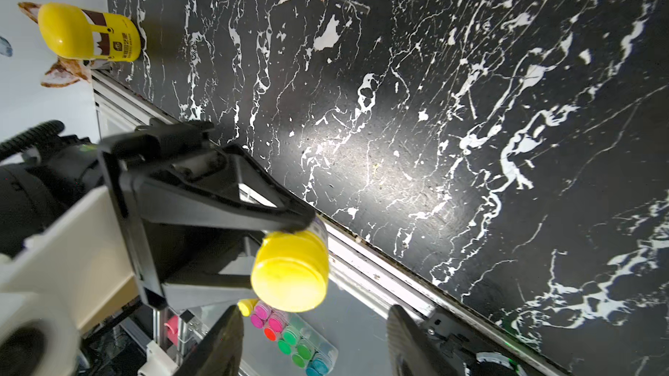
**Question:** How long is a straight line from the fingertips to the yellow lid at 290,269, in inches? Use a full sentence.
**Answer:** Measured from the fingertips, the yellow lid at 290,269 is 0.8in away.

